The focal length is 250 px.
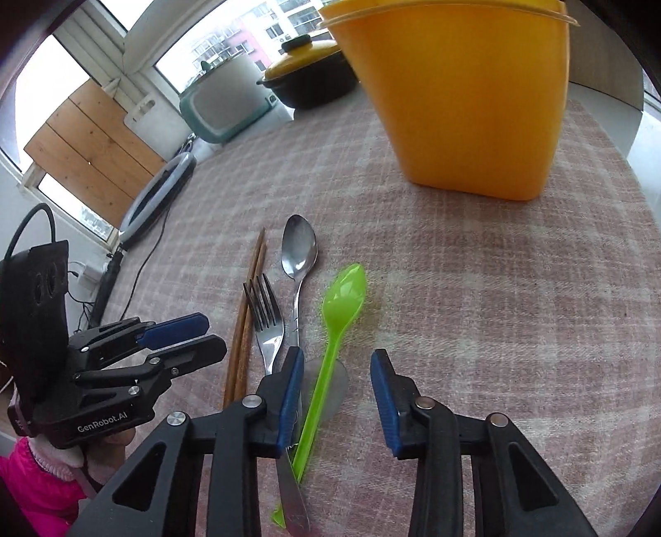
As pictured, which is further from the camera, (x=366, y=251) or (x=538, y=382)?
(x=366, y=251)

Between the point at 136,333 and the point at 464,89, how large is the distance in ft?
0.850

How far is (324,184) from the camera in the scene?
21.9 centimetres

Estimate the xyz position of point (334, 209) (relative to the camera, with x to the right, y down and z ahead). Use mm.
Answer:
(1, -63, 200)

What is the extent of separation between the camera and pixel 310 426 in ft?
0.404

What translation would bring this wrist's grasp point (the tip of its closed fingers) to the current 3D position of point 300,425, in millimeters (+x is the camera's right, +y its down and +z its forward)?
(-19, 42, 0)

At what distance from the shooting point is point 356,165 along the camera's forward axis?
0.214 m

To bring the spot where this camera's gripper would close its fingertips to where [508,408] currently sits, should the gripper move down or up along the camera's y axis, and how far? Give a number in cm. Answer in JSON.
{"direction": "down", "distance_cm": 2.4}

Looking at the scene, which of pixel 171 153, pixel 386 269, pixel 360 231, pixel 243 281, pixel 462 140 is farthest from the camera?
pixel 171 153

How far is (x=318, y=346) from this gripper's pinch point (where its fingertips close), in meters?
0.026

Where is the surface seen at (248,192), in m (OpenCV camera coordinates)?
(-0.097, -0.110, 0.271)

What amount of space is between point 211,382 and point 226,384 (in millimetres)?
20

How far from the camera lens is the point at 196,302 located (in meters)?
0.226

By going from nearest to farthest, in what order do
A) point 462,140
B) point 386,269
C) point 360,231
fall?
point 462,140
point 386,269
point 360,231

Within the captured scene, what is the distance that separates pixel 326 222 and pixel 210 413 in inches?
7.00

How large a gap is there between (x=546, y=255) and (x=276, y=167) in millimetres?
280

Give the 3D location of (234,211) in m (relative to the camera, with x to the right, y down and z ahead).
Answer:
(-0.111, -0.087, 0.265)

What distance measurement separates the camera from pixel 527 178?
0.114m

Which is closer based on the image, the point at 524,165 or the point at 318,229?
the point at 524,165

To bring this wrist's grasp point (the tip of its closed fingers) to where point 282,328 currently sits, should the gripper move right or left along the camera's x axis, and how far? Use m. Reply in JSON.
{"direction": "left", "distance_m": 0.035}

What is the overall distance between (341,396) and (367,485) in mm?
55

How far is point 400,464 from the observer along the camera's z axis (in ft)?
0.342

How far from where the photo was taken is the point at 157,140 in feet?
1.685

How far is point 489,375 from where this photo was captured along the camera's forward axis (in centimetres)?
10.6

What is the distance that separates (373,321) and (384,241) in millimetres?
56

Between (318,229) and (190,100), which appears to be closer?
(318,229)

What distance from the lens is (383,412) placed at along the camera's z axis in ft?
0.272
